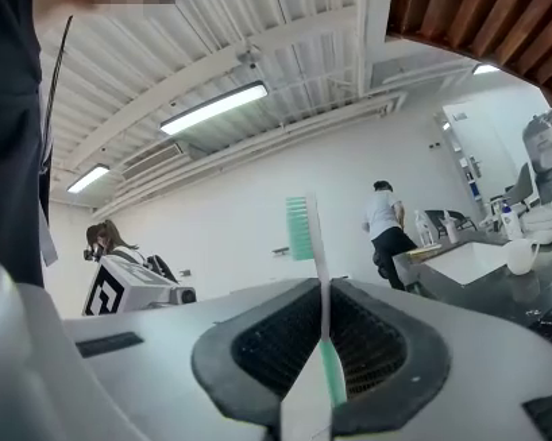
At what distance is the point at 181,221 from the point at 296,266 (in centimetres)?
212.4

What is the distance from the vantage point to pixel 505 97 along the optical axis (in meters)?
1.665

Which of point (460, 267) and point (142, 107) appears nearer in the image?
point (460, 267)

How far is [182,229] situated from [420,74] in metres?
4.369

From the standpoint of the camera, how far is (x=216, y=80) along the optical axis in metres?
1.879

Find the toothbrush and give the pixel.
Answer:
(301, 231)

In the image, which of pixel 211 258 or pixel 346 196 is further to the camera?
pixel 211 258

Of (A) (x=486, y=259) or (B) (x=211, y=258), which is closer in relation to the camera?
(A) (x=486, y=259)

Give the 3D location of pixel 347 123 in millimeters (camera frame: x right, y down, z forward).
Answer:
(1014, -1420, 2634)

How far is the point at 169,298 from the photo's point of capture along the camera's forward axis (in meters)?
0.200

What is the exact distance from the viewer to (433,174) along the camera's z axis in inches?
89.75

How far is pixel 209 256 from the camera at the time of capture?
3407mm

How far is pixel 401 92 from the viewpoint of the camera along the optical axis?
80.33 inches

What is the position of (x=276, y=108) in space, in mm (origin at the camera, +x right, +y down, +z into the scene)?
(-52, -1514, 2552)

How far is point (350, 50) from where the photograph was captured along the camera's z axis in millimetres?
1648

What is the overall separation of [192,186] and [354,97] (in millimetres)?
3023

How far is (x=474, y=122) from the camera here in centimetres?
192.8

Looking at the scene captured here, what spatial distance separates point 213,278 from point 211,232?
73.4 centimetres
